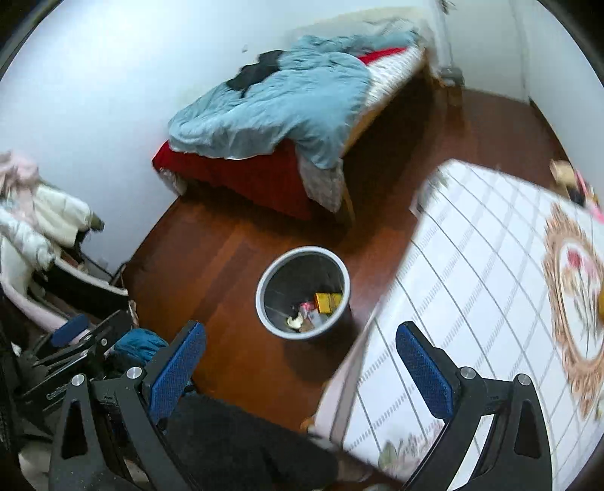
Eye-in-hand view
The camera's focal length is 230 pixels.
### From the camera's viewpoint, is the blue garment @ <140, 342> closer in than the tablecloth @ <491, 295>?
Nope.

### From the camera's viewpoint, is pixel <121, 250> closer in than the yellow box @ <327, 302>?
Nope.

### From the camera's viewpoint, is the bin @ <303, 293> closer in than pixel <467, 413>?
Nope.

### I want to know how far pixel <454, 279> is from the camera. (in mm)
284 mm.

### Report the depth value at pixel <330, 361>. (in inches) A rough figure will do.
27 in.

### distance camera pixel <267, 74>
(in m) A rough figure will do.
1.15 m.

